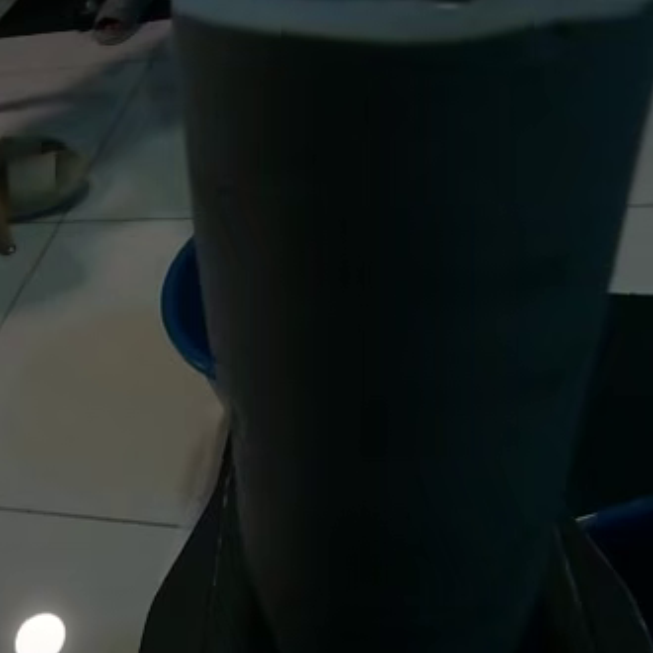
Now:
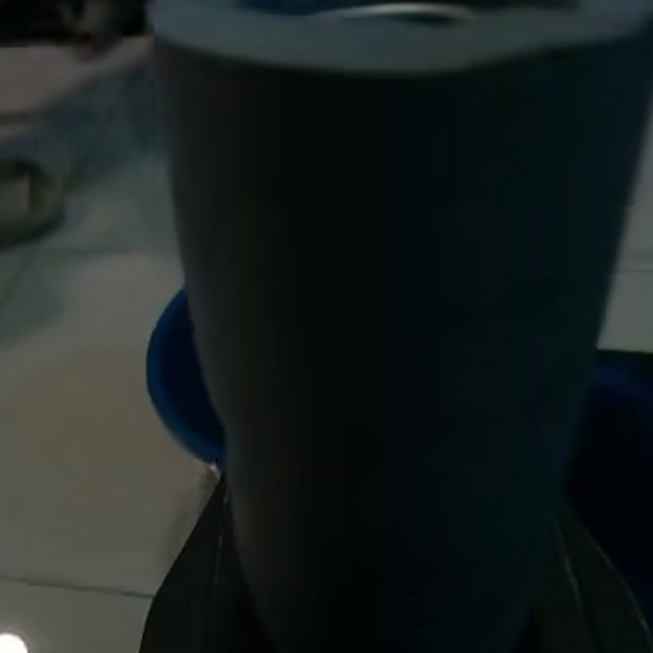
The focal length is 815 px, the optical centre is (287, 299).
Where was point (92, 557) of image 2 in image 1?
[118, 493]
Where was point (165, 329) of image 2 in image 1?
[179, 271]
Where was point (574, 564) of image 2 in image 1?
on the gripper
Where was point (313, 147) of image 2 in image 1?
on the gripper
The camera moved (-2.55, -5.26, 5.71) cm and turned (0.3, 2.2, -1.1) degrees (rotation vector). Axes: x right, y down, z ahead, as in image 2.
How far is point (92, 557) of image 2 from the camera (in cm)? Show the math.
Match in image 1: (118, 493)
Lens distortion: small
With the camera's turn undone = (118, 493) rotated by (-0.3, -2.2, 1.1) degrees = (81, 496)
Disparity in y = 496 - 557 = -61 px
Pixels from centre = 496 - 299 = 197 px
Depth = (focal length × move down - pixels from centre × move ahead) / disparity = (815 × (-5.26) - 197 × 5.71) / (-61) = (-4286.9 - 1124.87) / (-61) = -5411.77 / (-61) = 88.7 cm
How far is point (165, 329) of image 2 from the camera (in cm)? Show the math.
Match in image 1: (179, 271)
Lens distortion: small
With the camera's turn undone = (179, 271) rotated by (-0.3, -2.2, 1.1) degrees = (148, 273)
Disparity in y = 273 - 329 = -56 px
Pixels from centre = 273 - 299 = -26 px
Depth = (focal length × move down - pixels from centre × move ahead) / disparity = (815 × (-5.26) - (-26) × 5.71) / (-56) = (-4286.9 - (-148.46)) / (-56) = -4138.44 / (-56) = 73.9 cm
